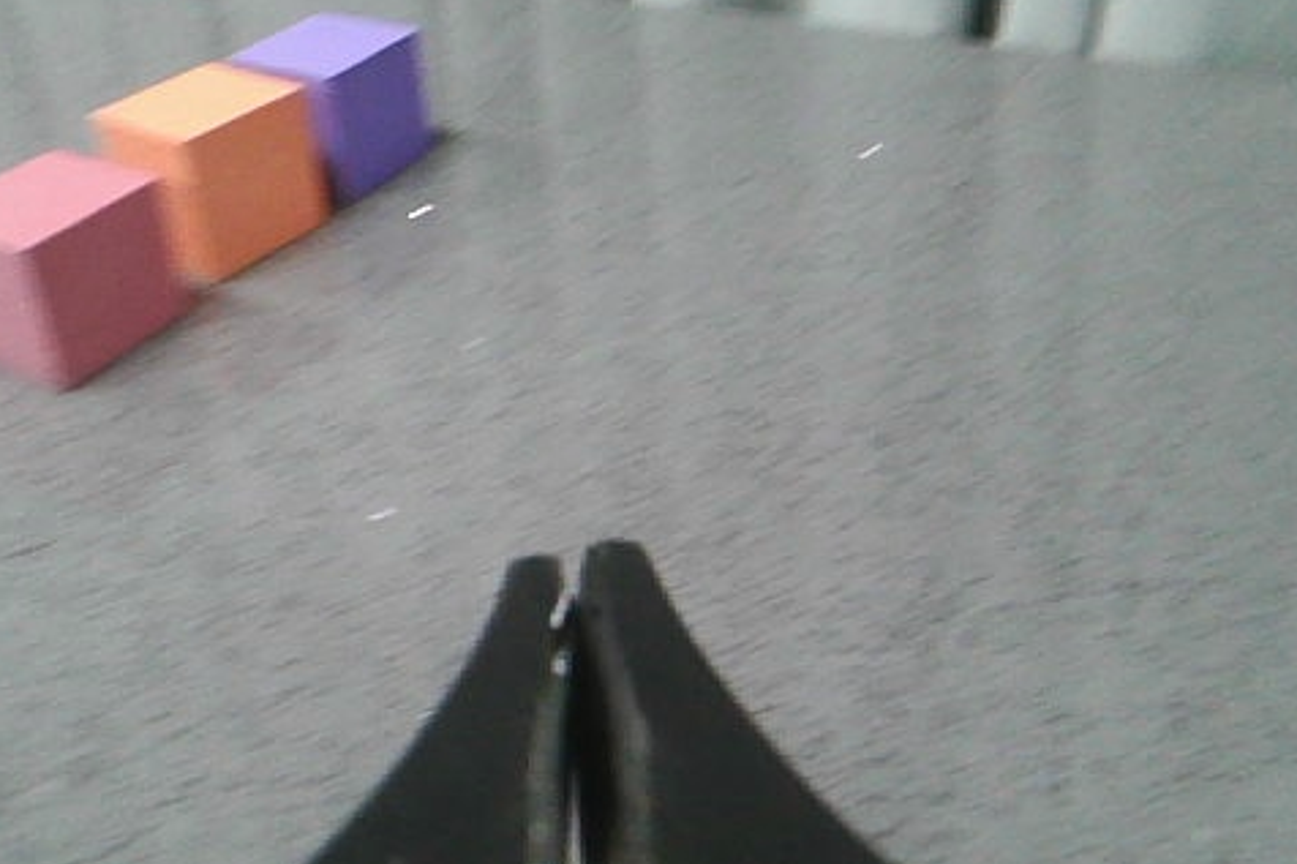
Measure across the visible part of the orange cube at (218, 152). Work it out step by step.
Actual size ≈ 8.4 cm
Opposite edges: (183, 74), (265, 255)
Apparent size = sqrt((265 - 183)^2 + (255 - 74)^2) = 199 px
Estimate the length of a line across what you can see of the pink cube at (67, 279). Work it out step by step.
Actual size ≈ 8.3 cm
Opposite edges: (14, 167), (108, 364)
Apparent size = sqrt((108 - 14)^2 + (364 - 167)^2) = 218 px
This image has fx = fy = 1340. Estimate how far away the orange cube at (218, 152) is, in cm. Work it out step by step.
Distance from the camera = focal length * actual size / apparent size = 1340 * 8.4 / 199 = 56.6 cm
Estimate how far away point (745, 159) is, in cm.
59.6
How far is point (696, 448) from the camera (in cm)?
42.4
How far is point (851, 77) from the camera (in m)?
0.660
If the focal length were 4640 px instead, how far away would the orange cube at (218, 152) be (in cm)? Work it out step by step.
Distance from the camera = focal length * actual size / apparent size = 4640 * 8.4 / 199 = 195.9 cm
